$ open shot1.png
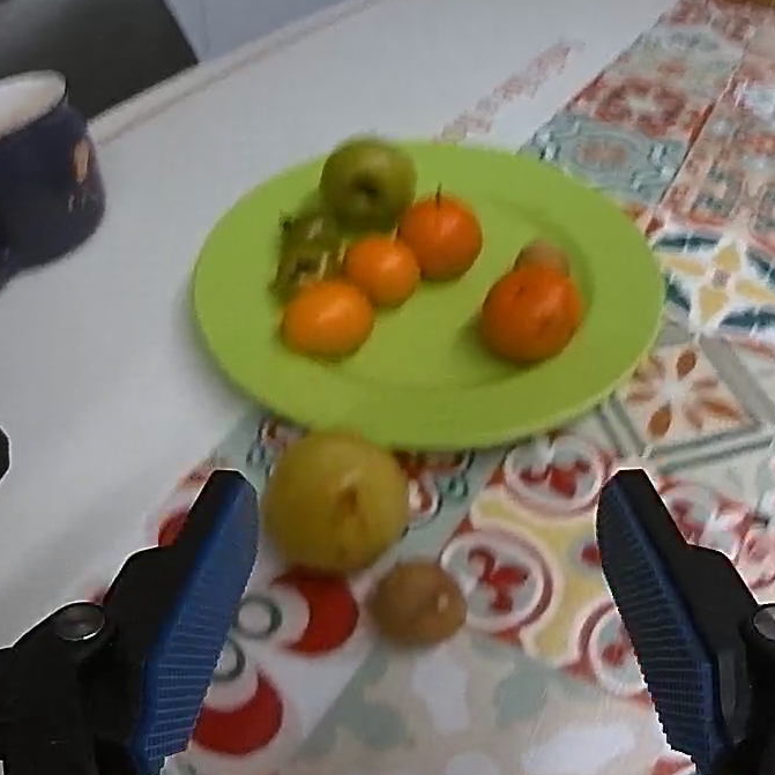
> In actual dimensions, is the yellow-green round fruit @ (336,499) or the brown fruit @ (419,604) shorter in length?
the brown fruit
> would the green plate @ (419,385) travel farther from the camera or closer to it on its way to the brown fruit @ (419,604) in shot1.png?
closer
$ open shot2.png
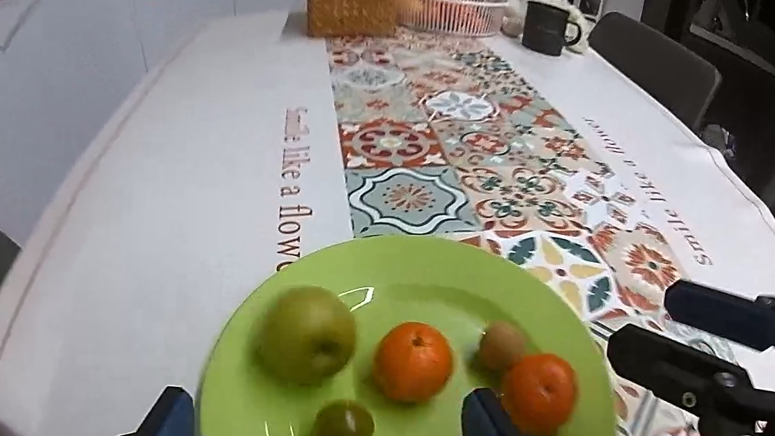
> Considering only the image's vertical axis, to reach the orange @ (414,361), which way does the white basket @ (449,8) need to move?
down
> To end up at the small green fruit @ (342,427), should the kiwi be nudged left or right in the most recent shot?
left
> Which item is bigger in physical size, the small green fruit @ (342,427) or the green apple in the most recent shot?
the green apple
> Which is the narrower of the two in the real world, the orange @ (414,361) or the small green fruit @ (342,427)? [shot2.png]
the small green fruit
